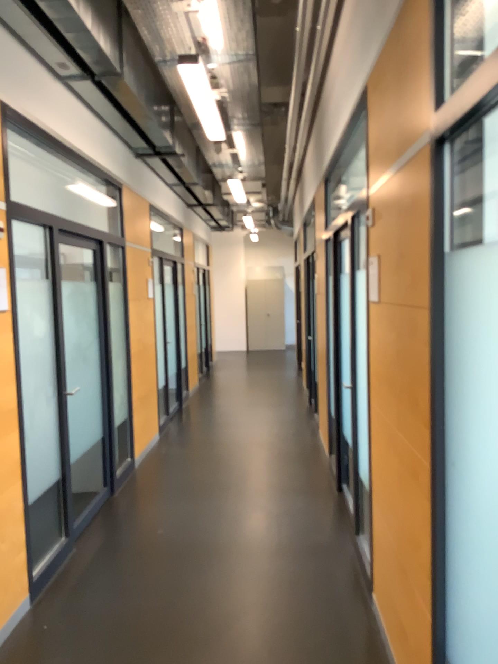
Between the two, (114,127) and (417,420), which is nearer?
(417,420)

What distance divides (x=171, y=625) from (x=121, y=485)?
1987 millimetres

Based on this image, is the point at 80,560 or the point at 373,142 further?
the point at 80,560

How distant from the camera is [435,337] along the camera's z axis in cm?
165

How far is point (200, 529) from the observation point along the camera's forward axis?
12.1 ft

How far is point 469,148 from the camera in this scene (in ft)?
5.11

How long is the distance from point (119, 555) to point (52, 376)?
1.18m

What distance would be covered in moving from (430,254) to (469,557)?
85 centimetres

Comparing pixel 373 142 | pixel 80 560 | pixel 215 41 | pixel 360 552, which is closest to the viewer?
pixel 373 142

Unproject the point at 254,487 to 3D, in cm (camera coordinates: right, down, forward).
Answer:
(5, 133, 443)

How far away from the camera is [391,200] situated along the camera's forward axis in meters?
2.14

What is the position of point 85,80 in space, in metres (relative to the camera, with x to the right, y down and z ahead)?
(-1.18, -1.78, 3.96)

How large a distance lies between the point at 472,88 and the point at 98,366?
11.9 ft

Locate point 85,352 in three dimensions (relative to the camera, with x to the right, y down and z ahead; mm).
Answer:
(-1239, 214, 4152)

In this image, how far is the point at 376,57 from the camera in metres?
2.35

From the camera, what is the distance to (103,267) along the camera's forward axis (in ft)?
14.0

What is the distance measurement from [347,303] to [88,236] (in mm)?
1887

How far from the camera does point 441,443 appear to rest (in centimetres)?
165

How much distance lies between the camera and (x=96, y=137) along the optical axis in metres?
4.16

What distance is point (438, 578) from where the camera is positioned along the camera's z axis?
1689mm

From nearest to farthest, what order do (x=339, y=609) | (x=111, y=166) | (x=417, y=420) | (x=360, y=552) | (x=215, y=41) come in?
(x=417, y=420), (x=339, y=609), (x=360, y=552), (x=215, y=41), (x=111, y=166)

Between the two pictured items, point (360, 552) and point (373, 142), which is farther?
point (360, 552)

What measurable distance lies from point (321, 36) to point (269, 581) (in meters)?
3.29
